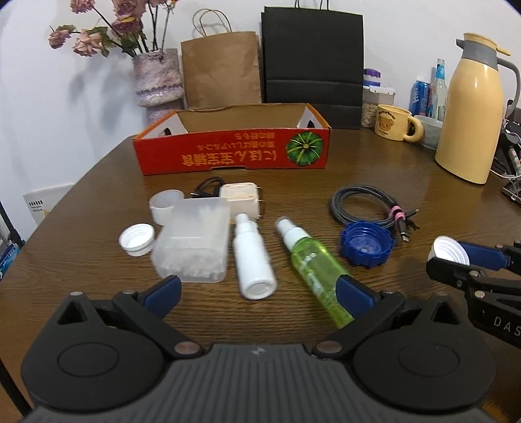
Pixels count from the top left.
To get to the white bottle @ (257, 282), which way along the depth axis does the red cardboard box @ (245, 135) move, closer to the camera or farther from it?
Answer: closer
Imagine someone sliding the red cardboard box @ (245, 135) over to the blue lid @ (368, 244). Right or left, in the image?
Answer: right
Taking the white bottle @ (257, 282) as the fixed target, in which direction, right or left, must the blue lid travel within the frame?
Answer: left
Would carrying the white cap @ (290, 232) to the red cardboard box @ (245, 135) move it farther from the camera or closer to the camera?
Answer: farther
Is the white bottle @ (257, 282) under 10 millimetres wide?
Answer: no
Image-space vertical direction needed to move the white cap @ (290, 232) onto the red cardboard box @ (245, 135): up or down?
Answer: up
